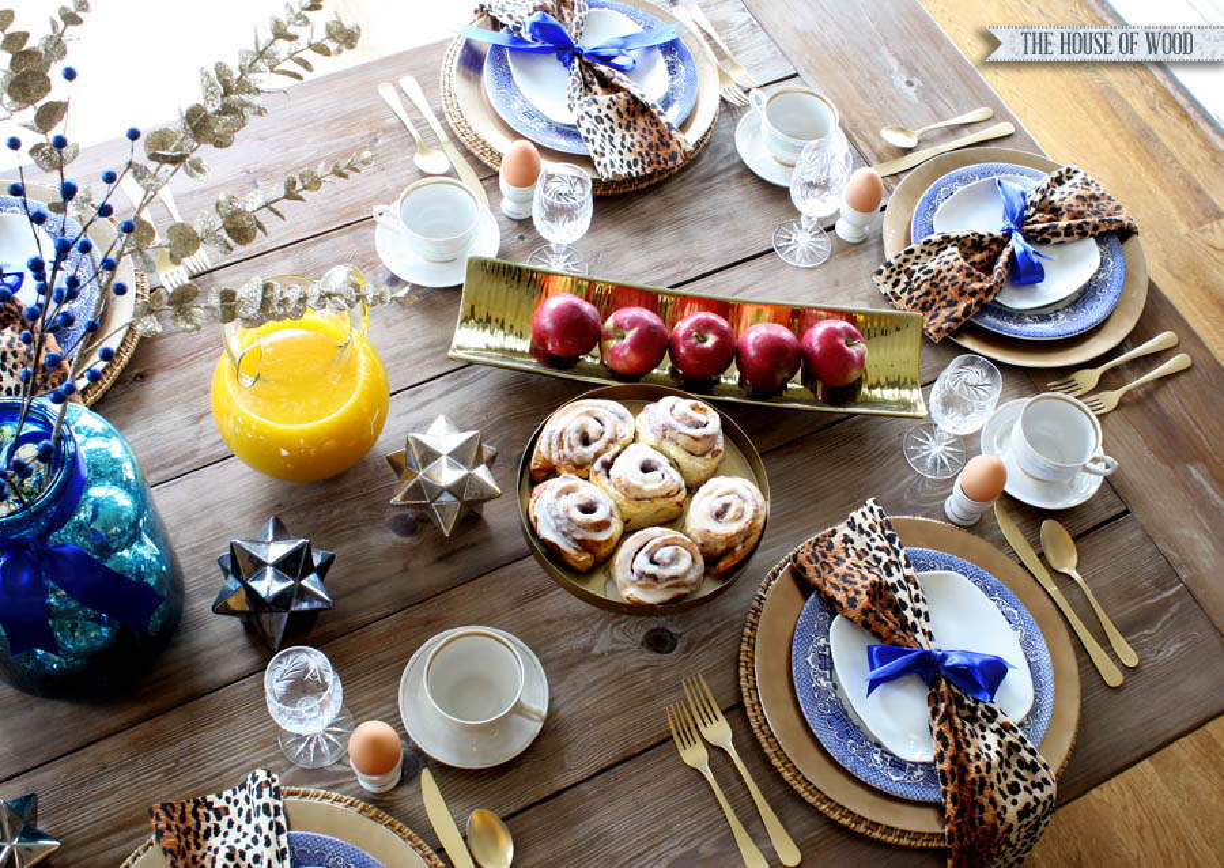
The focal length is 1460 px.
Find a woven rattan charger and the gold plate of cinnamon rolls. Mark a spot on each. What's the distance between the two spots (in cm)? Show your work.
Woven rattan charger: pixel (879, 803), depth ~ 145.2 cm
Gold plate of cinnamon rolls: pixel (641, 498), depth ~ 149.0 cm
Gap across the image ~ 38.3 cm
Depth gap = 149.0 - 145.2 = 3.8 cm
Total distance = sqrt(gap across the image**2 + depth gap**2) = sqrt(38.3**2 + 3.8**2) = 38.5 cm
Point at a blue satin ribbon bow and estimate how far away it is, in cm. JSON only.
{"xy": [571, 49], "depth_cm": 183.2}
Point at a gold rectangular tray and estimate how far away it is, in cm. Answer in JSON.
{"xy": [527, 285], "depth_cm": 168.9}
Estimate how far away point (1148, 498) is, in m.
1.672
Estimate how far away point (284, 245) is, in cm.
174.2
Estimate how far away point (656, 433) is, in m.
1.532
